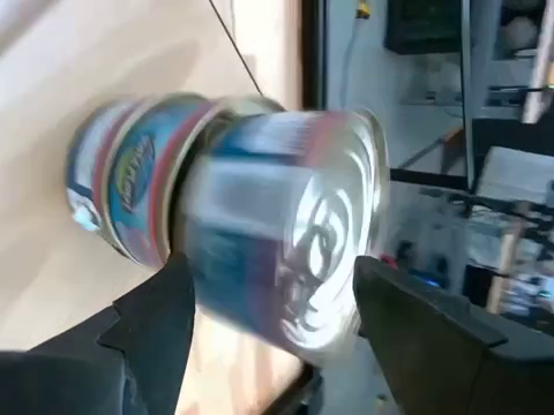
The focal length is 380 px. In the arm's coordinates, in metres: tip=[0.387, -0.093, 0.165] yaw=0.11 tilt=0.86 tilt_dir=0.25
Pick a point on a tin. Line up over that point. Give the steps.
Tin: at (285, 191)
Spot straight below the gripper: (283, 273)
Offset right in the picture ≈ 0.002 m
Offset up in the picture ≈ 0.023 m
Picture right, in the arm's axes = (cos(yaw), sin(yaw)) = (cos(0.11), sin(0.11)) = (0.994, 0.110)
Picture up, in the arm's axes = (-sin(yaw), cos(yaw)) = (-0.110, 0.994)
Move = offset right × picture right + offset up × picture up = 0.002 × (0.994, 0.110) + 0.023 × (-0.110, 0.994) = (-0.001, 0.023) m
Target = tip + move = (0.387, -0.093) + (-0.001, 0.023) = (0.386, -0.070) m
Length of the move = √((-0.001)² + 0.023²) = 0.023 m
Lined up before moving (within 0.02 m)? 0.023 ≥ 0.02, so no
